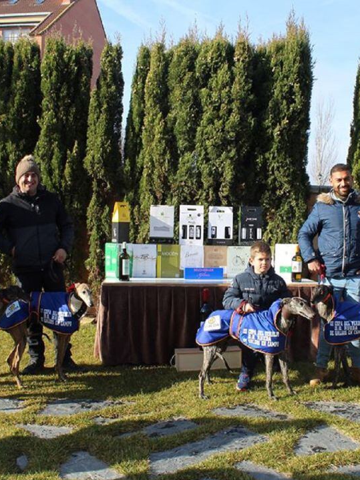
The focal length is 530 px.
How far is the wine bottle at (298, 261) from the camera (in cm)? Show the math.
Edges: (298, 245), (297, 281)
Actual span ≈ 37.7 cm
Span in pixels = sqrt((298 - 297)^2 + (281 - 245)^2) = 36 px
Depth = focal length * actual span / span in pixels = 530 * 37.7 / 36 = 555.0 cm
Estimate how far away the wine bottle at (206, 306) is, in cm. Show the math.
Edges: (205, 287), (205, 319)
Actual span ≈ 30.7 cm
Span in pixels = 319 - 287 = 32 px
Depth = focal length * actual span / span in pixels = 530 * 30.7 / 32 = 508.5 cm
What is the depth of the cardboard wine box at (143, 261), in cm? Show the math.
Edges: (142, 244), (142, 278)
Actual span ≈ 36.2 cm
Span in pixels = 278 - 244 = 34 px
Depth = focal length * actual span / span in pixels = 530 * 36.2 / 34 = 564.3 cm
